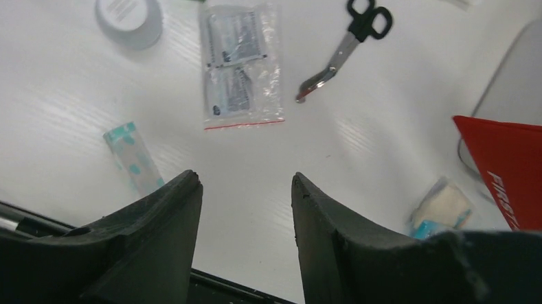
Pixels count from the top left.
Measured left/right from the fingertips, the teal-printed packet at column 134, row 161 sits 118 millimetres to the left.
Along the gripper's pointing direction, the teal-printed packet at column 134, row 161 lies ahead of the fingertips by 92 millimetres.
